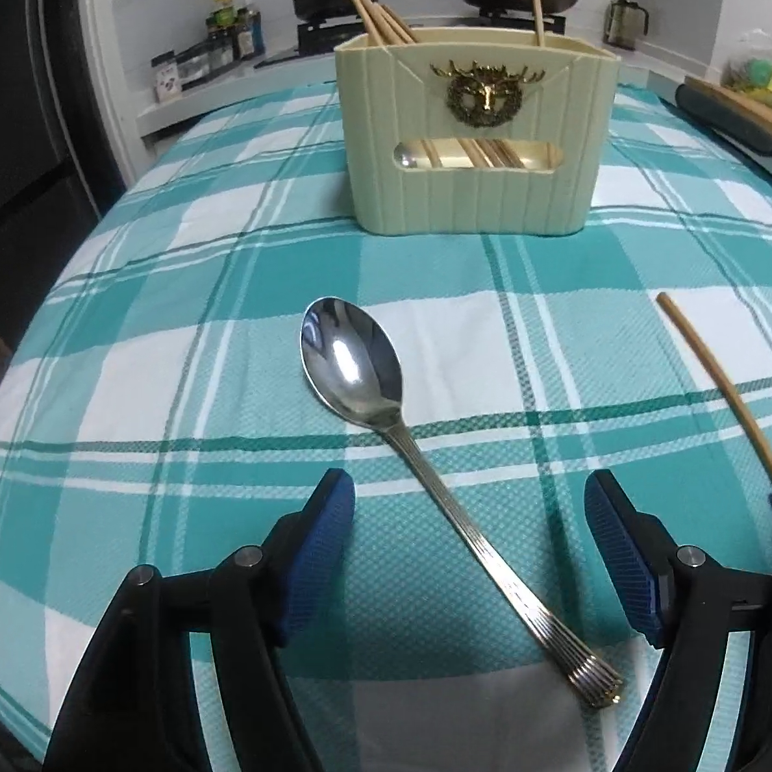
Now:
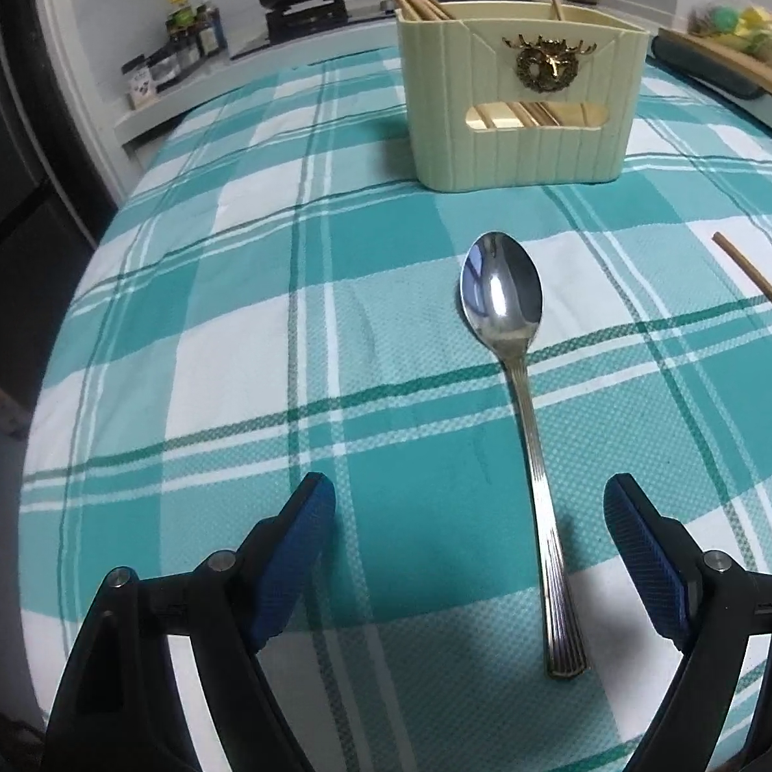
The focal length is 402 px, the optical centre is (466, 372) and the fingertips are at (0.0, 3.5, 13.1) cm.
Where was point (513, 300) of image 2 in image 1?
[369, 374]
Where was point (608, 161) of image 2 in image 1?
[564, 212]
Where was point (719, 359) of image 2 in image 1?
[632, 469]
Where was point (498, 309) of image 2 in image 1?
[346, 382]
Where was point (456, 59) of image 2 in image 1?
[379, 88]
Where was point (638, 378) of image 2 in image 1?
[504, 483]
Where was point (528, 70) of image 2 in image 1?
[461, 101]
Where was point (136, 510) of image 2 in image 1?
[44, 495]
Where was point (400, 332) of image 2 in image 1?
[271, 384]
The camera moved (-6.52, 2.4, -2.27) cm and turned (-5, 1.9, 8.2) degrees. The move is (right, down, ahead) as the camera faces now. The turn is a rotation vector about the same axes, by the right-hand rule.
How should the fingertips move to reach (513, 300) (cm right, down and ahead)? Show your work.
Match in image 1: (369, 374)
Lens distortion: small
Corrected for the turn = (369, 374) rotated by (5, -1.9, -8.2) degrees = (353, 354)
Disparity in x = 353 - 513 = -160 px
Pixels from centre = 353 - 466 = -113 px
Depth = (focal length × move right - pixels from centre × move ahead) / disparity = (402 × (-6.52) - (-113) × (-2.27)) / (-160) = (-2621.04 - 256.51) / (-160) = -2877.55 / (-160) = 18.0 cm
Right of the camera = (x - centre x) × depth / focal length = (513 - 466) × 18.0 / 402 = 2.1 cm
Down from the camera = (y - centre y) × depth / focal length = (300 - 372) × 18.0 / 402 = -3.2 cm
Offset = (right, down, depth) - fingertips = (2.1, -3.2, 18.0) - (0.0, 3.5, 13.1) = (2.1, -6.7, 4.9) cm
Between the fingers? no
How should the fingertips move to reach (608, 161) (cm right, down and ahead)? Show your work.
Match in image 1: (564, 212)
Lens distortion: too large to triangulate
Estimated depth ≈ 25.0 cm
Right of the camera ≈ 10.3 cm
Down from the camera ≈ -15.3 cm
Offset = (right, down, depth) - fingertips = (10.3, -15.3, 25.0) - (0.0, 3.5, 13.1) = (10.3, -18.8, 11.9) cm
Between the fingers? no
